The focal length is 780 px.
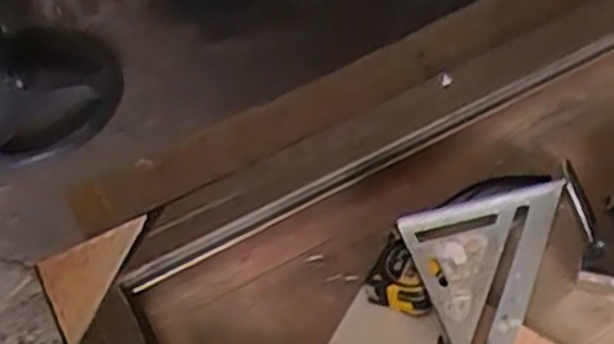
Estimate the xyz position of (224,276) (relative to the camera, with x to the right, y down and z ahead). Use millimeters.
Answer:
(-78, 99, 740)

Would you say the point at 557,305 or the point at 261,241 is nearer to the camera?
the point at 557,305

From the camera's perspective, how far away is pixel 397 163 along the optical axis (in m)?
0.793

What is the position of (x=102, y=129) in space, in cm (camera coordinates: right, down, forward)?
(-52.6, -10.8, 204.9)

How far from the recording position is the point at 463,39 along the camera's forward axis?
0.903m

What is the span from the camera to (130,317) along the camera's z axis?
27.54 inches

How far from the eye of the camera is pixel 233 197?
2.461ft

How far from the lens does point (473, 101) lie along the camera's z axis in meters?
0.802

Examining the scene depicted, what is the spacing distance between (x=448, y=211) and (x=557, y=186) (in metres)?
0.121

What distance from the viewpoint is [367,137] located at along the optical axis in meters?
0.787

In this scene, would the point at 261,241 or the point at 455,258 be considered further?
the point at 261,241

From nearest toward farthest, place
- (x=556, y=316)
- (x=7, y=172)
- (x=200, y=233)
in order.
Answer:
(x=556, y=316), (x=200, y=233), (x=7, y=172)

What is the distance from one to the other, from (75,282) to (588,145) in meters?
0.513

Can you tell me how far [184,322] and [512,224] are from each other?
0.315 metres

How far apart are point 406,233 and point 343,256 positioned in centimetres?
9.6

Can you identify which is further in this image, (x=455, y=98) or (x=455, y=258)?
(x=455, y=98)

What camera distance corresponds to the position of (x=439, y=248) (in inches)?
26.86

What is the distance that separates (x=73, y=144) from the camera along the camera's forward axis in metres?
2.078

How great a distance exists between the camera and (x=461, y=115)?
2.628ft

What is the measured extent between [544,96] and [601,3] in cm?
14.2

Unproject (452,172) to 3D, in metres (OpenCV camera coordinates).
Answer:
(0.152, 0.001, 0.810)

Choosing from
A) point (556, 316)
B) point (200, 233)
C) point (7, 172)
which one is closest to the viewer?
point (556, 316)

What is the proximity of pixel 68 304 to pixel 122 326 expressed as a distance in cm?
5.5
